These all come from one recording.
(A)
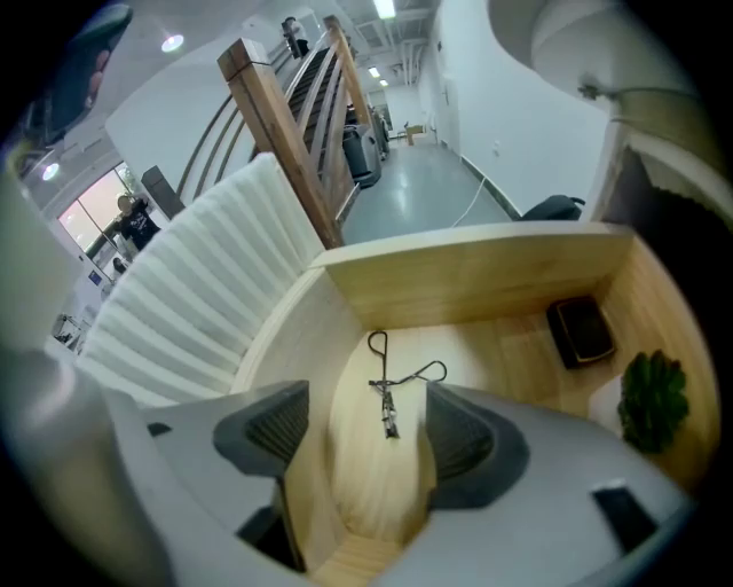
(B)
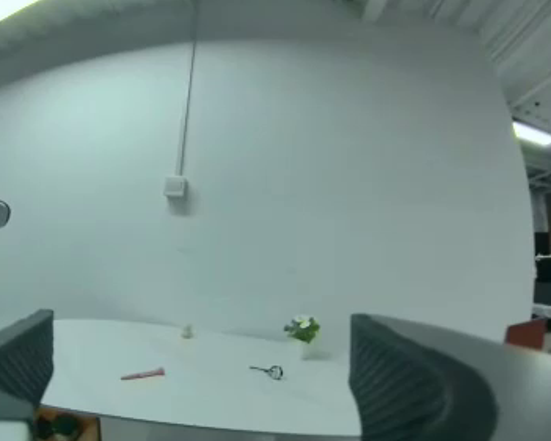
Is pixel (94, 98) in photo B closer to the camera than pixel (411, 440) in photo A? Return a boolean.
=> false
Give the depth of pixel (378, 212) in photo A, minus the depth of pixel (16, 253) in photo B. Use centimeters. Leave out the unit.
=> 68.1
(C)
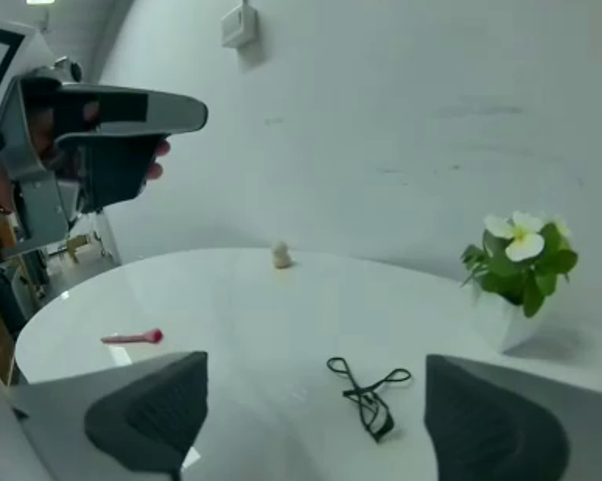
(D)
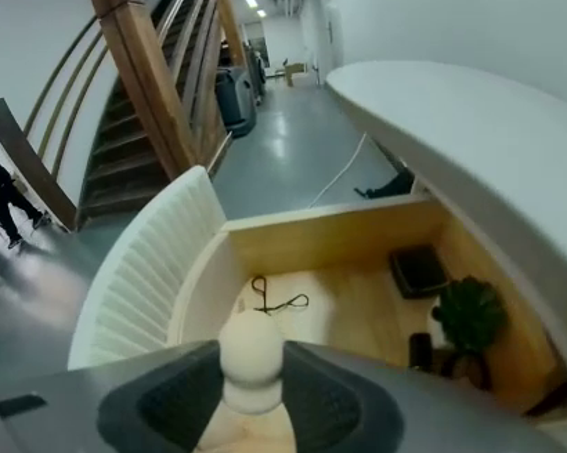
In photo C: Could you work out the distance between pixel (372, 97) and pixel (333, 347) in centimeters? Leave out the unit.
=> 39.4
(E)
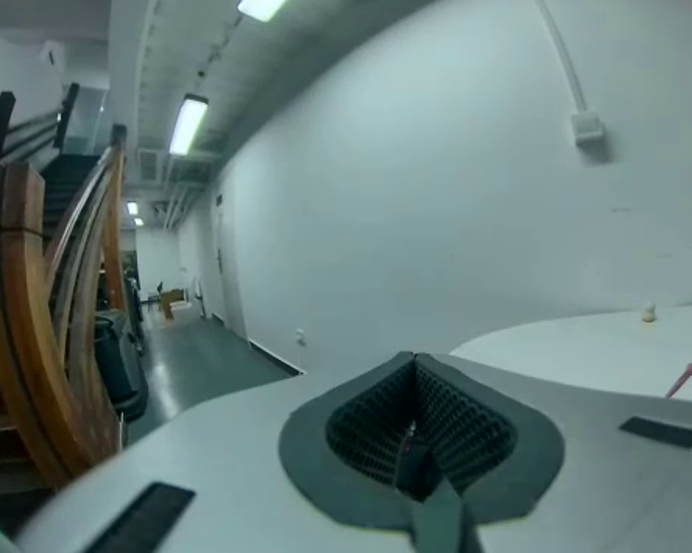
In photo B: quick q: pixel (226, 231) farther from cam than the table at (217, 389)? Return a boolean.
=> true
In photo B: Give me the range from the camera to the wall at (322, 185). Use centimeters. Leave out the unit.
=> 101.0
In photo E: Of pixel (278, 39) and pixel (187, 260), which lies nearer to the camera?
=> pixel (278, 39)
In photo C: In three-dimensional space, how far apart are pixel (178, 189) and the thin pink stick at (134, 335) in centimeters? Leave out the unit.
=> 76.8
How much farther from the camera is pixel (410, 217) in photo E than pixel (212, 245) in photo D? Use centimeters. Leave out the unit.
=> 71.4
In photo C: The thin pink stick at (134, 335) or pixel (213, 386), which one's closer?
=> pixel (213, 386)
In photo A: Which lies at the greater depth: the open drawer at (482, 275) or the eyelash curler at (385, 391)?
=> eyelash curler
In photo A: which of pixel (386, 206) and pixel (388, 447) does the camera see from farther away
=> pixel (386, 206)
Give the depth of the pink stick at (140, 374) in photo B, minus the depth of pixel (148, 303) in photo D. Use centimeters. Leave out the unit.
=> 34.7
